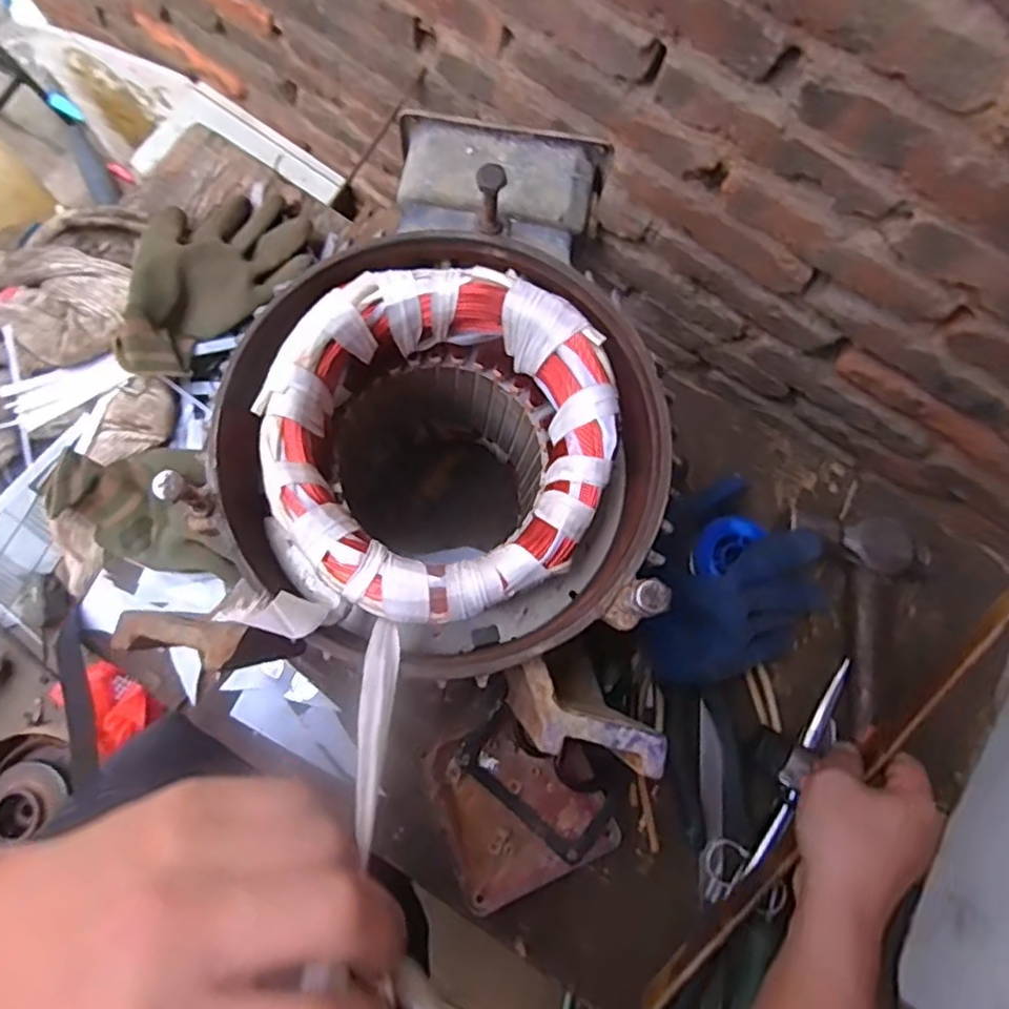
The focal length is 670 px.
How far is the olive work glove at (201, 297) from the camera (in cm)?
59.9
